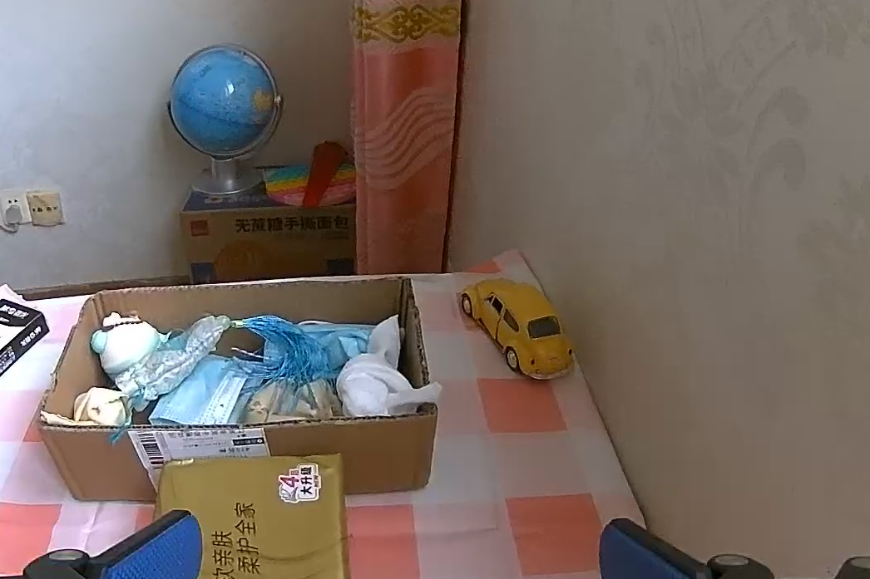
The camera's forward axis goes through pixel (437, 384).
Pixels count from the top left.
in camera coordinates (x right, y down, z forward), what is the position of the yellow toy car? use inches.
(3.3, -1.4, 17.5)

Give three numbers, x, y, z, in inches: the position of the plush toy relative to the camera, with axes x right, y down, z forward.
(-7.3, -0.9, 15.1)

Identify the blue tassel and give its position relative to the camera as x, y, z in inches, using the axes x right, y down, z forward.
(-2.9, -0.7, 15.6)

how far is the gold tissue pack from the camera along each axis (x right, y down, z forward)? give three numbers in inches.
(-2.4, 3.1, 10.2)

